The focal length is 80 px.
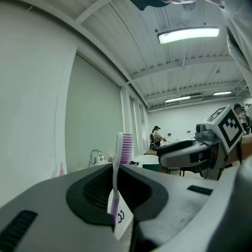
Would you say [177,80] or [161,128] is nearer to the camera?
[177,80]

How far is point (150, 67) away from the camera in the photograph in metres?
1.891

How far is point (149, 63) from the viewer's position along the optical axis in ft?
5.757

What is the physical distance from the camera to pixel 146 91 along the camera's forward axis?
3.232m

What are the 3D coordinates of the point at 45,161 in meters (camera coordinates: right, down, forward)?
(-0.621, 0.295, 0.420)

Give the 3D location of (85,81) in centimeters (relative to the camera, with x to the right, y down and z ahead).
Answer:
(-62.3, -71.5, 107.4)

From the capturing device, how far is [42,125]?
0.440 metres

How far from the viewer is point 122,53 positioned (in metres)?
1.409

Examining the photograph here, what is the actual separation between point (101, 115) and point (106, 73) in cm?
104.1

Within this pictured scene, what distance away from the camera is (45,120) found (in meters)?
0.463

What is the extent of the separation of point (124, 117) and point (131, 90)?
109.7 centimetres

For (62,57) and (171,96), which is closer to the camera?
(62,57)

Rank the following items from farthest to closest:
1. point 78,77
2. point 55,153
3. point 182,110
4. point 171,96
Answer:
point 182,110
point 171,96
point 78,77
point 55,153

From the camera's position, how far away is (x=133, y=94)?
274.8 cm

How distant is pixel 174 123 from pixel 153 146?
224.1 centimetres

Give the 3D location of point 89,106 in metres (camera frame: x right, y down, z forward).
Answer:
(-0.546, -0.305, 1.109)

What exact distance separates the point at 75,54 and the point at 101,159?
1.479m

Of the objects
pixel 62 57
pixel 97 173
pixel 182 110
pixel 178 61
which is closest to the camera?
pixel 97 173

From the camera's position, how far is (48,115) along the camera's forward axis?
48.6cm

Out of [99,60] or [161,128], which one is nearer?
[99,60]

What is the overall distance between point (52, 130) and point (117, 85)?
1971 millimetres

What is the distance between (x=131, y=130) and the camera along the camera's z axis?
209.5cm

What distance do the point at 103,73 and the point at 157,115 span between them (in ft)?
12.769
